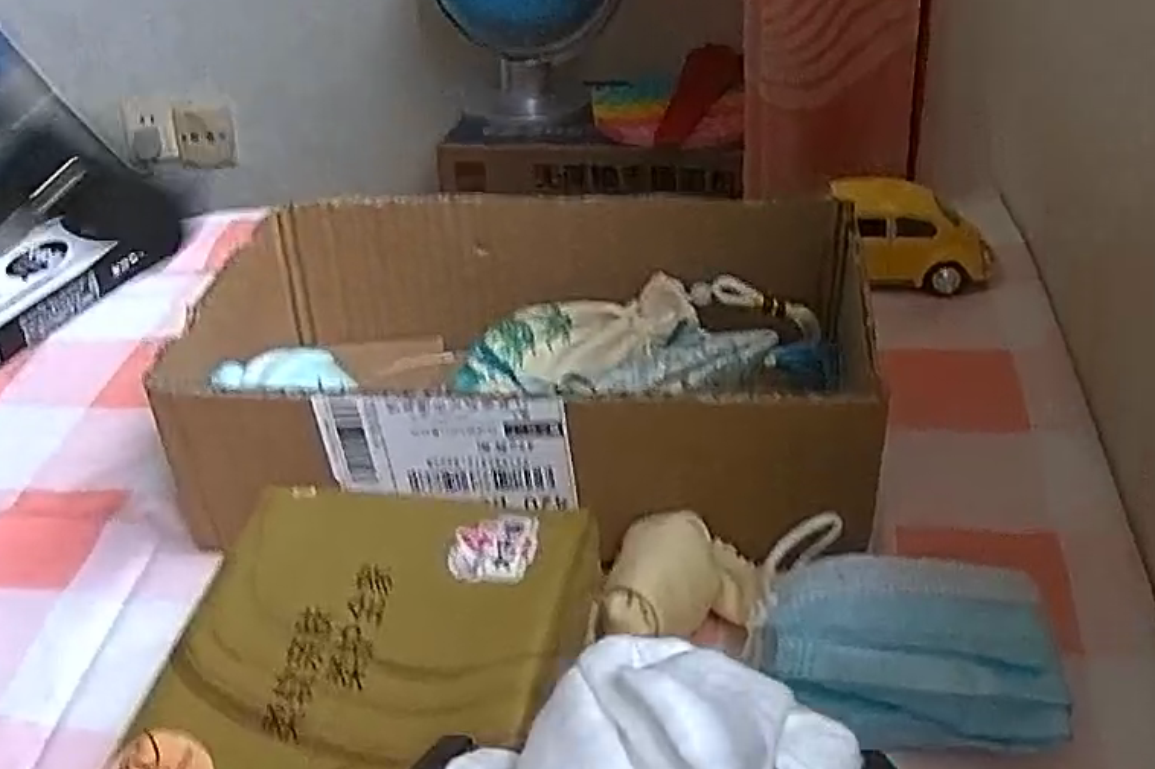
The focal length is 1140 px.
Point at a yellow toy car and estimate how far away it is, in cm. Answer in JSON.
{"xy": [918, 230], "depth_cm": 49.6}
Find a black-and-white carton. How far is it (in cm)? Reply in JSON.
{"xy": [0, 300], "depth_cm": 50.0}
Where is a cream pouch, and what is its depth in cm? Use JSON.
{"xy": [681, 576], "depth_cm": 32.9}
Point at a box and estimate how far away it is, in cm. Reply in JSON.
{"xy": [535, 421], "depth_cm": 33.2}
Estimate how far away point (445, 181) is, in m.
1.187
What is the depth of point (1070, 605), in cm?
34.8
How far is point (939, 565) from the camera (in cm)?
32.0
